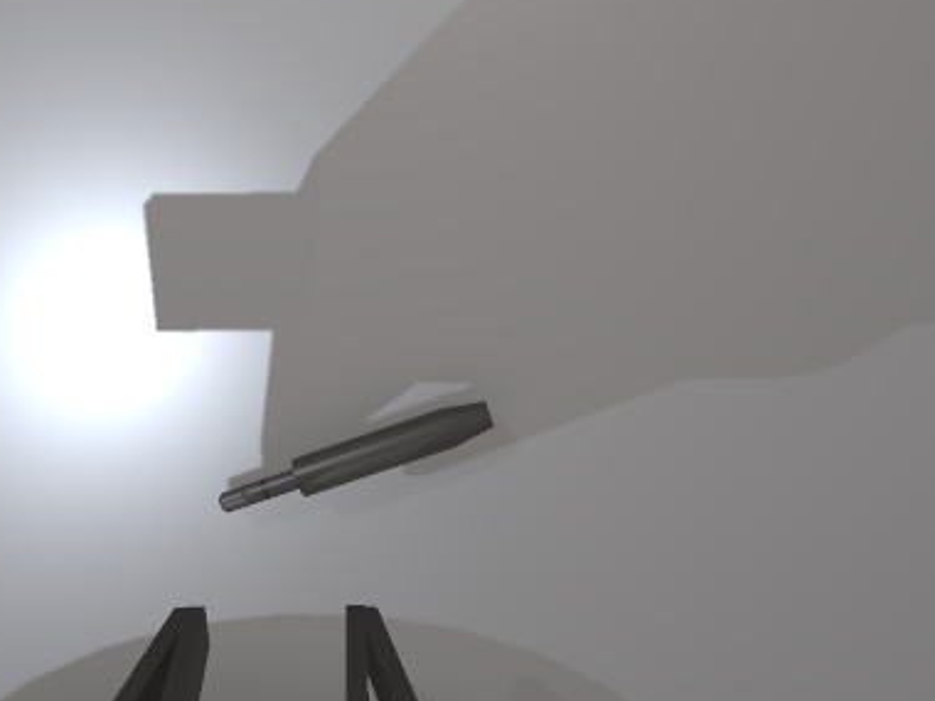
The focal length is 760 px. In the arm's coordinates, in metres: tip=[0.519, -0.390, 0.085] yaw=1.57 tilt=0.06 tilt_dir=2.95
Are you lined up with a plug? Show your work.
Plug: at (367, 453)
Spot straight below the gripper: (289, 507)
Offset right in the picture ≈ 0.013 m
Offset up in the picture ≈ 0.014 m
Picture right, in the arm's axes = (cos(yaw), sin(yaw)) = (cos(1.57), sin(1.57)) = (0.001, 1.000)
Picture up, in the arm's axes = (-sin(yaw), cos(yaw)) = (-1.000, 0.001)
Move = offset right * picture right + offset up * picture up = 0.013 * (0.001, 1.000) + 0.014 * (-1.000, 0.001) = (-0.014, 0.013) m
Target = tip + move = (0.519, -0.390) + (-0.014, 0.013) = (0.505, -0.377) m
Length of the move = sqrt((-0.014)^2 + 0.013^2) = 0.019 m
Lined up (within 0.02 m)? 0.019 < 0.02, so yes
